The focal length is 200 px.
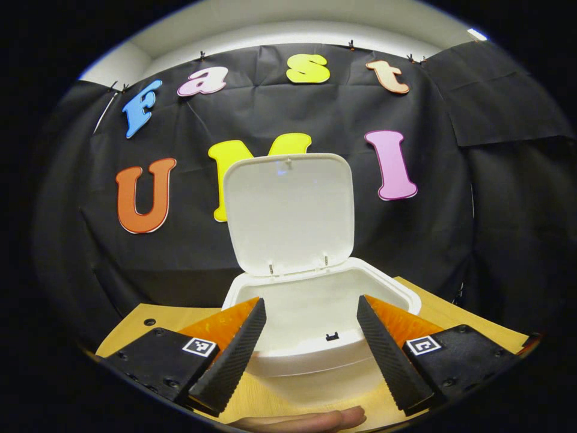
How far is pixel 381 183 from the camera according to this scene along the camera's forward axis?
607 mm

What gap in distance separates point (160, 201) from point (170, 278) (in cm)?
29.7

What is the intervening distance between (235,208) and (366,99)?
2.556 ft

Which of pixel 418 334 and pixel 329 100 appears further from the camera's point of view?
pixel 329 100

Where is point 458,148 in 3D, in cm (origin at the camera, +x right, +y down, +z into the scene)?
(71.2, -34.5, 52.9)

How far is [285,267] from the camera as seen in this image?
27.6 centimetres

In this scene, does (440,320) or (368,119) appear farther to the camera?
(368,119)

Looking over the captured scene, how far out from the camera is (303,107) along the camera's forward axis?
0.627 m

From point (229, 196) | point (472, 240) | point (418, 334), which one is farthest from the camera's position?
point (472, 240)

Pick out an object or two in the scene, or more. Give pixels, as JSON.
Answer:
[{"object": "white bin", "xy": [317, 361]}]

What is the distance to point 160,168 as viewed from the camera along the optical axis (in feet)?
1.843

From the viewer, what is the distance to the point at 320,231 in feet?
0.905

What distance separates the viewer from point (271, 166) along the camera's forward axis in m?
0.252

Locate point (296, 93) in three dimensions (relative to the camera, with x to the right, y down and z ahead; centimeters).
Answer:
(1.0, -56.0, 62.4)

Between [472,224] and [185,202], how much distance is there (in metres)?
1.087

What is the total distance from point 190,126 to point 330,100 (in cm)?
56.1

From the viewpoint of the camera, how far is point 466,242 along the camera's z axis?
518 millimetres

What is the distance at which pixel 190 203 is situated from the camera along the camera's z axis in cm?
57.5
